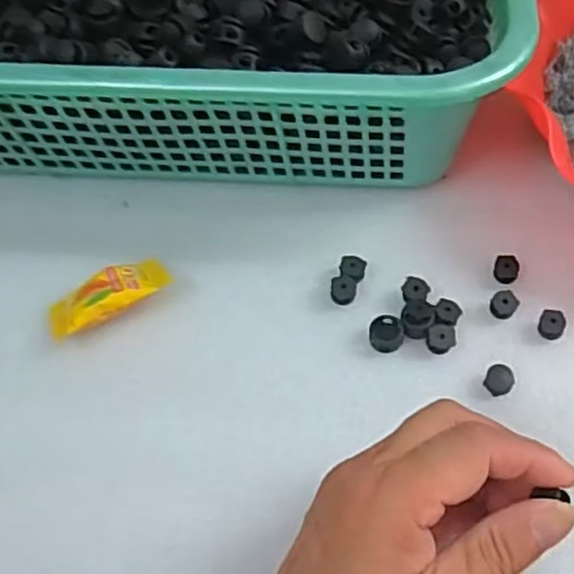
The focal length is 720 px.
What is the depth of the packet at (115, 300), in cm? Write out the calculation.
Edges: (50, 331), (165, 266)
Real size ≈ 6.6 cm
Size in pixels = √((165 − 50)² + (331 − 266)²) = 132 px
Distance = focal length × real size ÷ size in pixels = 720 × 6.6 ÷ 132 = 36.0 cm
